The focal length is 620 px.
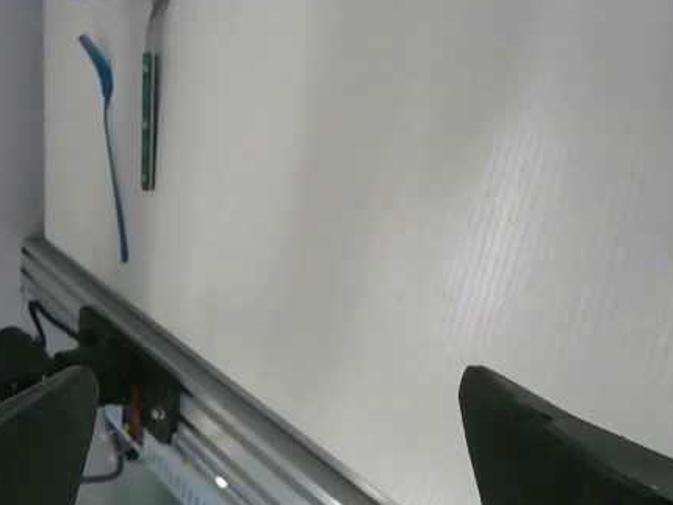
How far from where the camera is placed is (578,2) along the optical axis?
26.3 centimetres

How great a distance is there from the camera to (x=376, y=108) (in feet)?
1.124

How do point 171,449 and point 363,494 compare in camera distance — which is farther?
point 171,449

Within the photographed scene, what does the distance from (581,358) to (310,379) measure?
0.189 meters

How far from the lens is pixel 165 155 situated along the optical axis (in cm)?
51.2

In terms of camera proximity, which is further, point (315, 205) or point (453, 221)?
point (315, 205)

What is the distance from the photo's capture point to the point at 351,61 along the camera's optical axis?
1.156ft

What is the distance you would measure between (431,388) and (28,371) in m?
0.366

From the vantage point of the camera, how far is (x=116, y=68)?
1.816 feet

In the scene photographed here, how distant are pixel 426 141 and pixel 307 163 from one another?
90 millimetres

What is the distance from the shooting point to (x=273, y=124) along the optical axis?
0.405 m

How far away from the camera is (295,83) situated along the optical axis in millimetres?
387

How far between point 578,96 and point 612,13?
1.29 inches

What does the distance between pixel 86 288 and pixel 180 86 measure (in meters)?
0.285

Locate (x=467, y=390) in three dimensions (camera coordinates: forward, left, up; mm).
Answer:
(148, -31, -33)

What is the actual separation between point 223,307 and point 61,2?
38.4cm

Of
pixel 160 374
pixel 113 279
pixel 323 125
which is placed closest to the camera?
pixel 323 125

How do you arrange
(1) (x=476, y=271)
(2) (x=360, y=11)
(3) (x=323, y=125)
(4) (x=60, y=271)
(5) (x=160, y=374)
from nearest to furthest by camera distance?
(1) (x=476, y=271) < (2) (x=360, y=11) < (3) (x=323, y=125) < (5) (x=160, y=374) < (4) (x=60, y=271)

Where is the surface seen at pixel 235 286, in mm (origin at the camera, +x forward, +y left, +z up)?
(461, 77, -26)

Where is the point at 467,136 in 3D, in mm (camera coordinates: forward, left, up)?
(306, -63, 56)

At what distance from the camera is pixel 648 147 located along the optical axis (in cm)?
25.0

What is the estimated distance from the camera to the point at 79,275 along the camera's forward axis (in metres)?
0.675

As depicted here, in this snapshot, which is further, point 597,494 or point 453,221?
point 453,221
